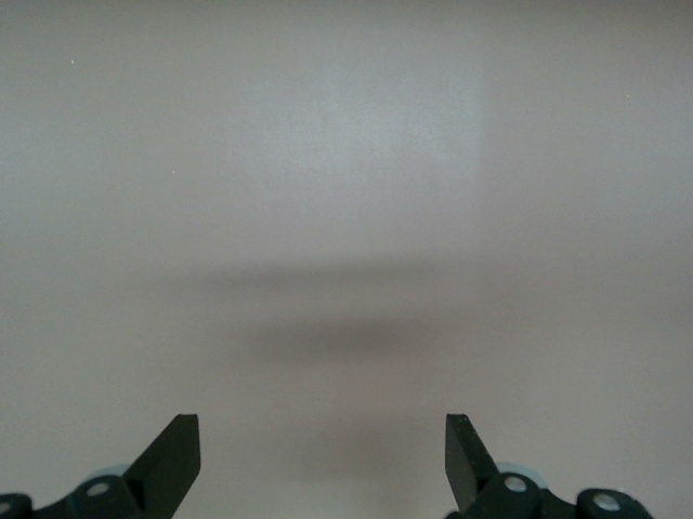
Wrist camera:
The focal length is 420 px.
**Who is nearer to the camera, the spot at (155, 22) or the spot at (676, 483)?**
That would be the spot at (155, 22).

